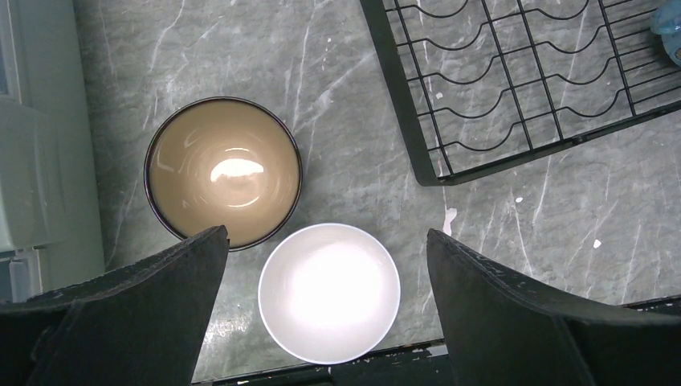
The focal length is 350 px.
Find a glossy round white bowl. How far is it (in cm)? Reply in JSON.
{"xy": [329, 292], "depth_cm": 34.2}
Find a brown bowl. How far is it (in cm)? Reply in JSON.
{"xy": [224, 172], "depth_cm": 32.9}
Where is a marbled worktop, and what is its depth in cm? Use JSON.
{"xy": [498, 233], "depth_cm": 37.2}
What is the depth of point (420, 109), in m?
0.364
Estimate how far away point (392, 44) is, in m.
0.347
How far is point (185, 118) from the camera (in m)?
0.276
